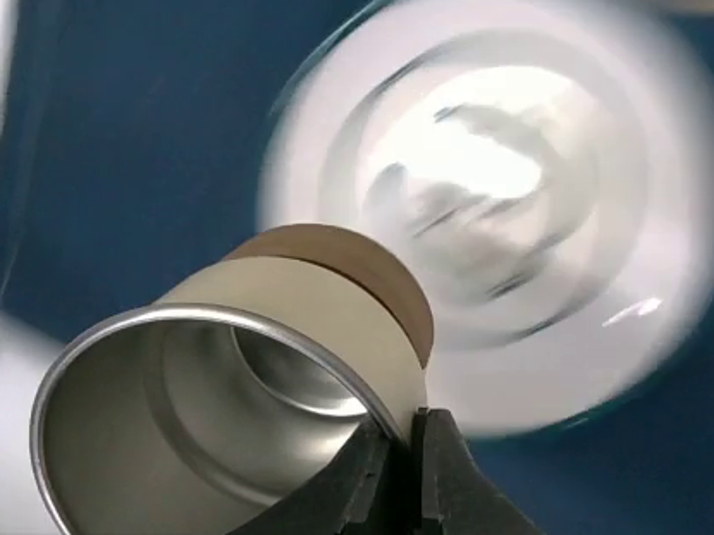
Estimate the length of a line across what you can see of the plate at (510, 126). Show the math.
Actual size ≈ 18.1 cm
Opposite edges: (363, 18), (677, 348)
Size in the image = √((677 − 363)² + (348 − 18)²) = 456 px
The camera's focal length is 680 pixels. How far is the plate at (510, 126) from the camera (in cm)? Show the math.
Distance = focal length × actual size ÷ size in the image = 680 × 18.1 ÷ 456 = 27.0 cm
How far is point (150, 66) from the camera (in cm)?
29.1
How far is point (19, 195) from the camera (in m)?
0.32
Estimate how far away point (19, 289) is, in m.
0.33
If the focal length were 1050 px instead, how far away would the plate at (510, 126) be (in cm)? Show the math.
Distance = focal length × actual size ÷ size in the image = 1050 × 18.1 ÷ 456 = 41.7 cm
